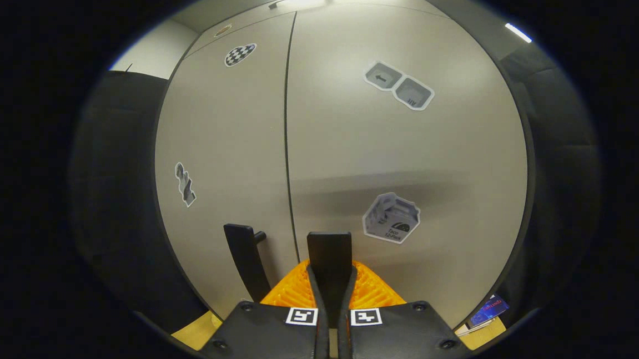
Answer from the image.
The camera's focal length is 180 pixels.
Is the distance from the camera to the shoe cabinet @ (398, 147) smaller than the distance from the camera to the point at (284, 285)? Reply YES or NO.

NO

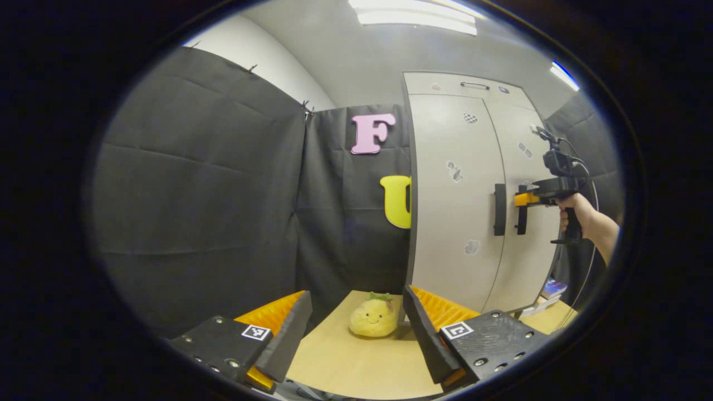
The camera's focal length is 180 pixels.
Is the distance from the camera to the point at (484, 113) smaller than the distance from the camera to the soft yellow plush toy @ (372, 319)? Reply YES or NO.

YES

